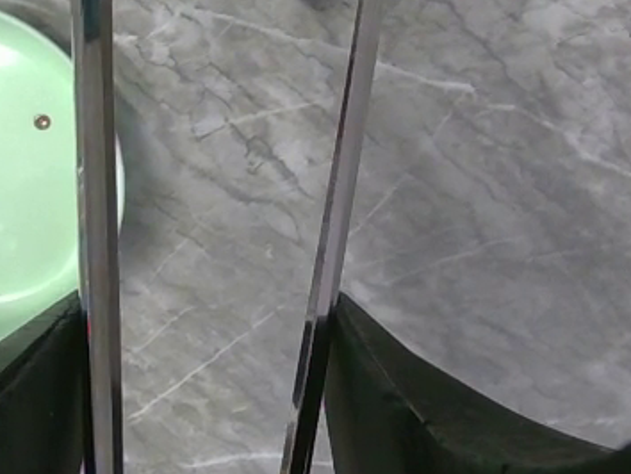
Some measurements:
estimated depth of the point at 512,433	8 cm.
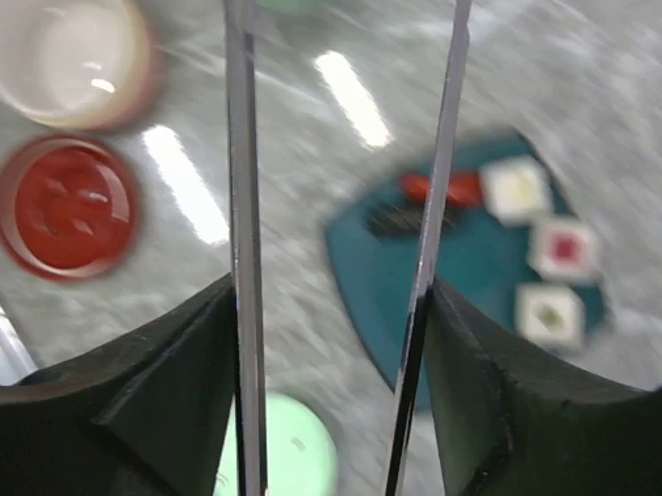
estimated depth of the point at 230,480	41 cm.
